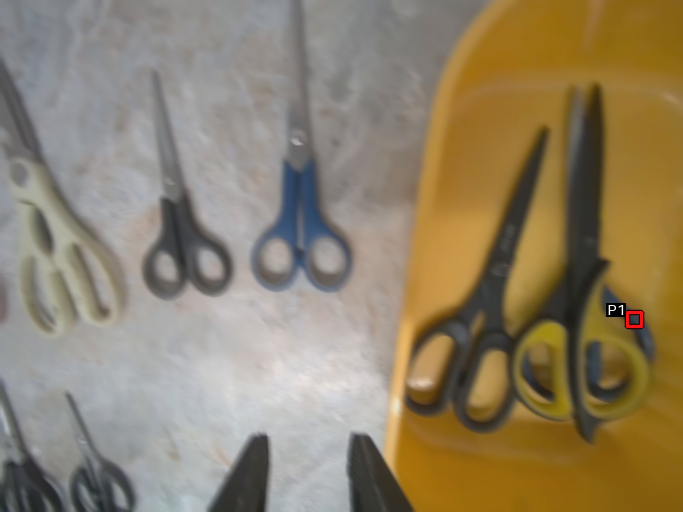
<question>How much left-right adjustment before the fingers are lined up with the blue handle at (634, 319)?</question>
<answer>right by 19.0 centimetres</answer>
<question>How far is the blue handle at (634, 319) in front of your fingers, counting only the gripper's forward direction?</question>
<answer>8.4 centimetres</answer>
